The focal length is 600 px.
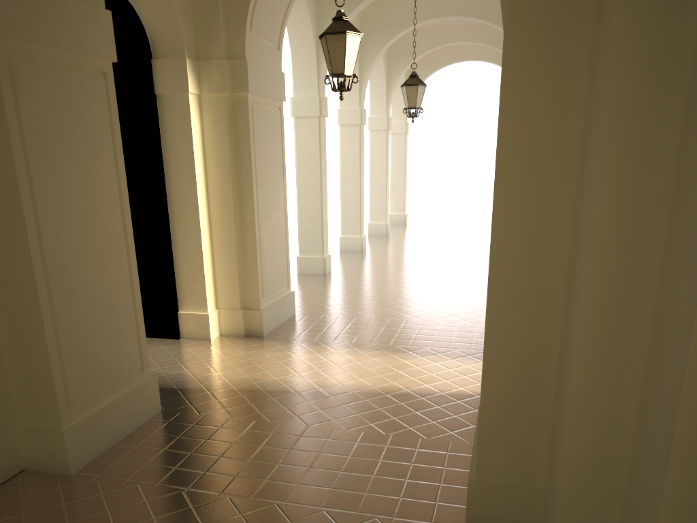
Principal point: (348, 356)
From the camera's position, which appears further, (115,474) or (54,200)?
(115,474)

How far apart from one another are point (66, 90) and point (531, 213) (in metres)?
4.01

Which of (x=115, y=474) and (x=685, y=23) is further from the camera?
(x=115, y=474)

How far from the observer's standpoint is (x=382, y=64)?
19295mm

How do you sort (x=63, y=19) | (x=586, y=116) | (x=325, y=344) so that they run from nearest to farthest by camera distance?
(x=586, y=116)
(x=63, y=19)
(x=325, y=344)

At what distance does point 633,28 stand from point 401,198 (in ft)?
74.9

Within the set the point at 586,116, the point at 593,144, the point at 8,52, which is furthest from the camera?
the point at 8,52

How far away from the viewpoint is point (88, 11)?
204 inches

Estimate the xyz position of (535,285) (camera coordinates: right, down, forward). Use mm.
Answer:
(1214, -461, 3874)

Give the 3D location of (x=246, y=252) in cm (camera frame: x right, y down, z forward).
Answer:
(-157, -160, 918)

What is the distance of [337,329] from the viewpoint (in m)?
9.86

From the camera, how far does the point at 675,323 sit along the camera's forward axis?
7.53ft

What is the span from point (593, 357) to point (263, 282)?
7.08m

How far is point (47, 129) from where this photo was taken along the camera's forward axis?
16.0ft

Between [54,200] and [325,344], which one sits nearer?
[54,200]

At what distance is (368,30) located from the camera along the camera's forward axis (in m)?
16.1

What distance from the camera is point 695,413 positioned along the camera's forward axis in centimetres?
217

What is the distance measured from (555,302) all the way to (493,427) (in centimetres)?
98

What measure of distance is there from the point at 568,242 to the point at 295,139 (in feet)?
36.4

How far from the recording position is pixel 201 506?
489 centimetres

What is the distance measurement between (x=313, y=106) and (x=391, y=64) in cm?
796

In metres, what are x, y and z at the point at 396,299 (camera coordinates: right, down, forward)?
(0.96, -1.14, 11.88)

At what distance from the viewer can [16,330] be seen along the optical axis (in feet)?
16.7
